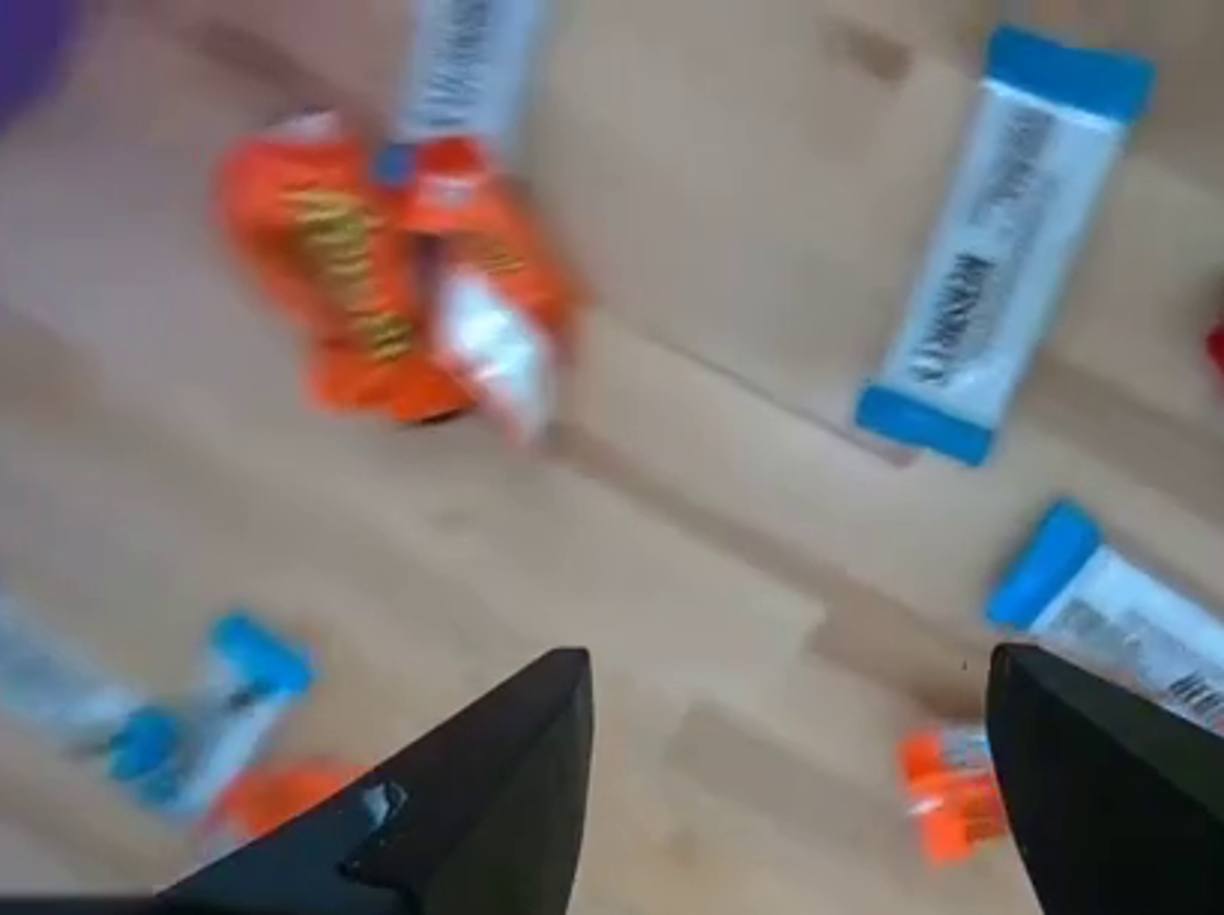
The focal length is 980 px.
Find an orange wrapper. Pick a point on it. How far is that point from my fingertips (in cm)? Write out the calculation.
Where the fingertips would meet: at (815, 698), depth ≈ 10.9 cm
Orange wrapper: at (324, 252), depth ≈ 24.4 cm
Forward = object depth - fingertip depth = 24.4 - 10.9 = 13.5 cm
Right of the fingertips ≈ -11.0 cm
Down from the fingertips ≈ -8.9 cm
Straight-line distance = √(forward² + right² + down²) = √(13.5² + (-11.0)² + (-8.9)²) = 19.6 cm
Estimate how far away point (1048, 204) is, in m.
0.213
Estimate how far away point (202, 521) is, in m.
0.310
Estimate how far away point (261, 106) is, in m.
0.260
